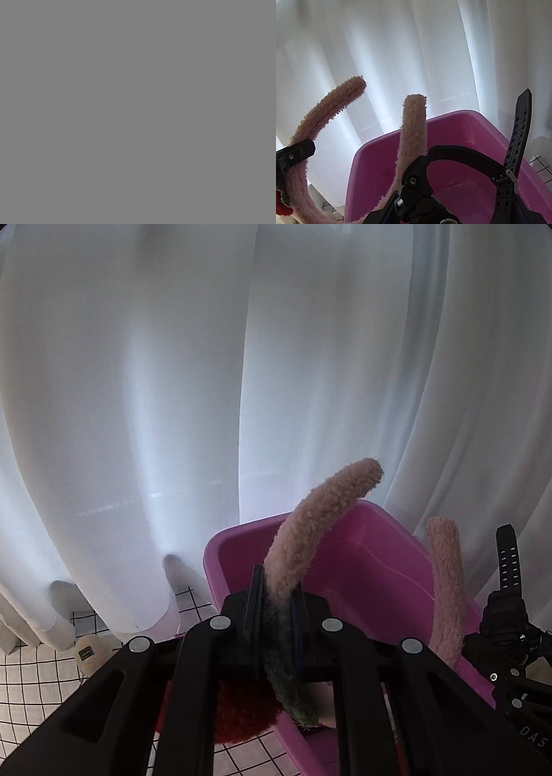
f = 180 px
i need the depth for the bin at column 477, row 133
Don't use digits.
thirty-three centimetres
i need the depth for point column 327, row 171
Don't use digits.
thirty-five centimetres
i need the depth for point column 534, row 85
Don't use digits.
twenty-nine centimetres
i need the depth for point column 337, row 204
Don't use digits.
thirty-nine centimetres
